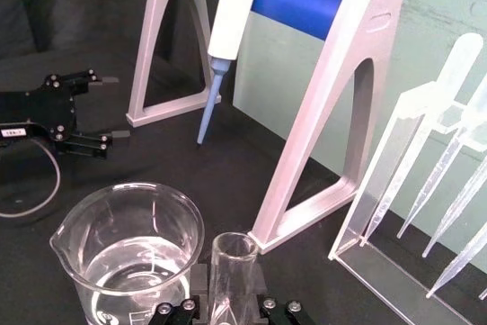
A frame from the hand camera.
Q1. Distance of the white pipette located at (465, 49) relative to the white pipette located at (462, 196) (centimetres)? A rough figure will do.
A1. 10

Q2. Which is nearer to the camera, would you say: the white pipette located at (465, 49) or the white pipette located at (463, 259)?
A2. white pipette located at (465, 49)

